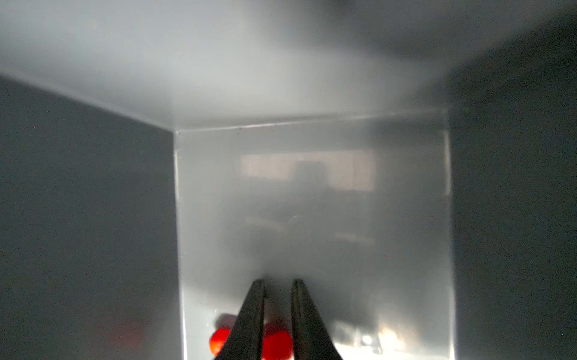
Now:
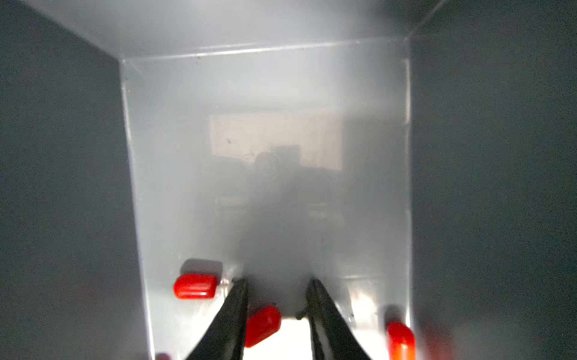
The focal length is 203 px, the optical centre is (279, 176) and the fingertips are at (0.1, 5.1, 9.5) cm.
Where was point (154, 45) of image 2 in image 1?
[204, 120]
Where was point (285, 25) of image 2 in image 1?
[324, 104]
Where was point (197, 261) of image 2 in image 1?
[231, 316]
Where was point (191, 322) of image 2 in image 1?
out of view
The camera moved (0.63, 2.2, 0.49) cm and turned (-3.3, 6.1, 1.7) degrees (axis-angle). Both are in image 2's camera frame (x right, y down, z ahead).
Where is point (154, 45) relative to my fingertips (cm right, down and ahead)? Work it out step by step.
In image 1: (204, 120)
Lens distortion: small
Without the rotation = (204, 120) rotated by (3.3, -6.1, -1.7) degrees = (175, 107)
Disparity in y = 107 - 45 = 62 px
Pixels from centre = 107 - 176 = -69 px
Depth = (focal length * move down - pixels from centre * move ahead) / disparity = (203 * 2.2 - (-69) * 0.49) / 62 = (446.6 - (-33.81)) / 62 = 480.41 / 62 = 7.7 cm
Right of the camera: about -4.8 cm
Down from the camera: about -4.7 cm
From the fingertips = (right, down, depth) - fingertips = (-4.8, -4.7, 7.7) - (0.1, 5.1, 9.5) = (-4.9, -9.8, -1.8) cm
Is that point where the fingertips would close? no
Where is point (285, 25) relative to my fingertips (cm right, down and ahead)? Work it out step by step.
In image 1: (324, 104)
Lens distortion: small
Without the rotation = (324, 104) rotated by (3.3, -6.1, -1.7) degrees = (300, 91)
Disparity in y = 91 - 25 = 66 px
Pixels from centre = 91 - 176 = -85 px
Depth = (focal length * move down - pixels from centre * move ahead) / disparity = (203 * 2.2 - (-85) * 0.49) / 66 = (446.6 - (-41.65)) / 66 = 488.25 / 66 = 7.4 cm
Right of the camera: about 0.2 cm
Down from the camera: about -5.2 cm
From the fingertips = (right, down, depth) - fingertips = (0.2, -5.2, 7.4) - (0.1, 5.1, 9.5) = (0.1, -10.3, -2.1) cm
Is that point where the fingertips would close? no
